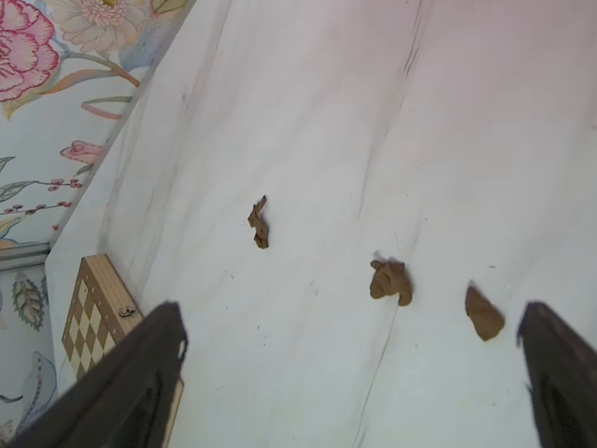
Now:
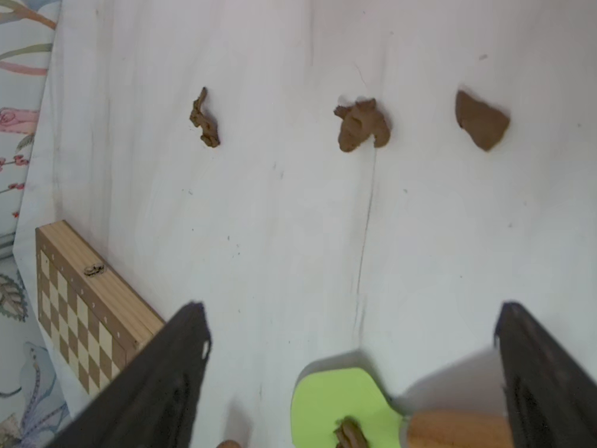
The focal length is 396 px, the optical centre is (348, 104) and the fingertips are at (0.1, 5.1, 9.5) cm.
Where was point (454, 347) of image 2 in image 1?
out of view
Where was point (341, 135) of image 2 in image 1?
[373, 284]
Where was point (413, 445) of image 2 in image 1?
out of view
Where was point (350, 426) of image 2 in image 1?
out of view
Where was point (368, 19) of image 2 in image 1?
[410, 202]
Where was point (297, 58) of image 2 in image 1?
[348, 207]
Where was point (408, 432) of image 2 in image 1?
out of view
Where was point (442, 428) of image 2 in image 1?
out of view
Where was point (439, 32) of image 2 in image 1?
[462, 235]
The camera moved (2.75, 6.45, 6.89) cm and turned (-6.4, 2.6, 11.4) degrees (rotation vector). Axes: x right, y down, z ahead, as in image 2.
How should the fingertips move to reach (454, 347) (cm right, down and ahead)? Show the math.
Match in image 1: out of view, so can't triangulate
Estimated depth ≈ 19.5 cm
Right of the camera ≈ 5.3 cm
Down from the camera ≈ 11.2 cm
From the fingertips = (right, down, depth) - fingertips = (5.3, 11.2, 19.5) - (0.1, 5.1, 9.5) = (5.2, 6.1, 10.0) cm
If I closed now, would that point be between the fingertips? no
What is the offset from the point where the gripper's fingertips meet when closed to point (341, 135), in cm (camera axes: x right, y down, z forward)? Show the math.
Match in image 1: (373, 284)
Lens distortion: small, but non-square pixels can throw off triangulation
Estimated depth ≈ 21.5 cm
Right of the camera = (x - centre x) * depth / focal length = (341 - 348) * 21.5 / 396 = -0.4 cm
Down from the camera = (y - centre y) * depth / focal length = (135 - 104) * 21.5 / 396 = 1.7 cm
From the fingertips = (right, down, depth) - fingertips = (-0.4, 1.7, 21.5) - (0.1, 5.1, 9.5) = (-0.5, -3.4, 12.0) cm
If I closed now, would that point be between the fingertips? no
